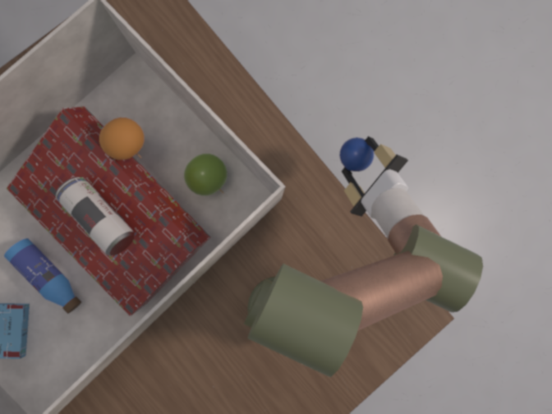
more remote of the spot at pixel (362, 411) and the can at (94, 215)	The spot at pixel (362, 411).
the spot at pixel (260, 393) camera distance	0.938 m.
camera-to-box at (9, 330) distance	0.913 m.
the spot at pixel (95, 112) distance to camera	0.968 m.
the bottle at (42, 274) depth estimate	0.897 m.
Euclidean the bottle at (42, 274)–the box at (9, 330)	0.119 m.
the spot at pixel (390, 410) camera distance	1.752 m.
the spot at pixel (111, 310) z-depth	0.942 m.
